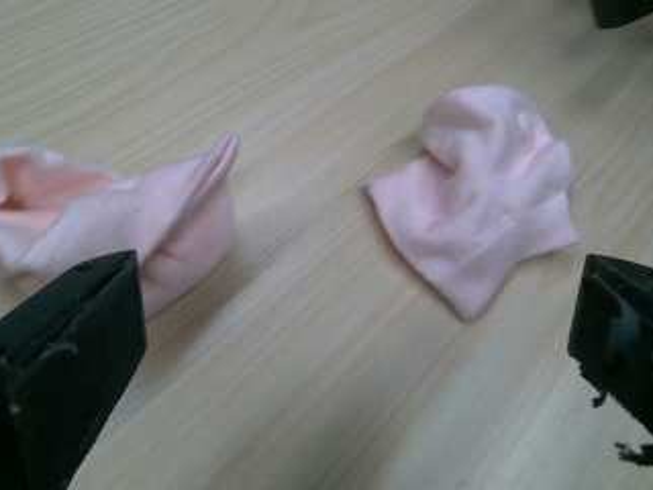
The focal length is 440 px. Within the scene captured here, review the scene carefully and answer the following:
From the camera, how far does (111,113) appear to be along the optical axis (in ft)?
0.64

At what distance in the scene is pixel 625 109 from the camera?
9.58 inches

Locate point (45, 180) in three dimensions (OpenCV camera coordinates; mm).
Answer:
(-81, -19, 126)

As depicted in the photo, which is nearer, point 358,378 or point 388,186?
point 358,378

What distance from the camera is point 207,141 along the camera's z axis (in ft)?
0.63

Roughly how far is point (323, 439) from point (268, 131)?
0.429 feet

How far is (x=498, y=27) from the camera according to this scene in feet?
0.88

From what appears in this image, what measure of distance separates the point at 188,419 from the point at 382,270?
0.09m

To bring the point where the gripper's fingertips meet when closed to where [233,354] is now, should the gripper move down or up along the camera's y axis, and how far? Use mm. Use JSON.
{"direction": "down", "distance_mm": 29}

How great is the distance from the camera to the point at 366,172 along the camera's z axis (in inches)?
7.66

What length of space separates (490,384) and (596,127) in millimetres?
159

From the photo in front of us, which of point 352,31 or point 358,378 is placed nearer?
point 358,378

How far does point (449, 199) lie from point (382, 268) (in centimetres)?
3.9

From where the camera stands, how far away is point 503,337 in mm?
163

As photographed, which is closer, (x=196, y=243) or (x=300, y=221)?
(x=196, y=243)

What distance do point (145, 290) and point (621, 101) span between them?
0.860 ft

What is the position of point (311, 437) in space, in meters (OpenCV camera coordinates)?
(-0.005, 0.060, 0.137)

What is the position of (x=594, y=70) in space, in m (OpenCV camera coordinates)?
(0.155, -0.101, 0.258)

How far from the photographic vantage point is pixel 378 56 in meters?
0.24

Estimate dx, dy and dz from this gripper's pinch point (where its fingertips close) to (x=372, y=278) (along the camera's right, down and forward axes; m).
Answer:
(0.010, 0.005, 0.054)

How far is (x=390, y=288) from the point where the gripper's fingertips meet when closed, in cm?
5.7

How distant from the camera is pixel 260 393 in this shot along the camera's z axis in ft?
0.46

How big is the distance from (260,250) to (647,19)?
1.014 ft

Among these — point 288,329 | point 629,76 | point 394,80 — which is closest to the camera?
point 288,329

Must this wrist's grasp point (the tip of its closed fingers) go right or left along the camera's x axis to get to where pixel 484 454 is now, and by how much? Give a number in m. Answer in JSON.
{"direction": "right", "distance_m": 0.043}

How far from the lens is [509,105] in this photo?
0.599 ft

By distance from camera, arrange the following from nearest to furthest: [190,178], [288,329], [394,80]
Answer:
[190,178] < [288,329] < [394,80]
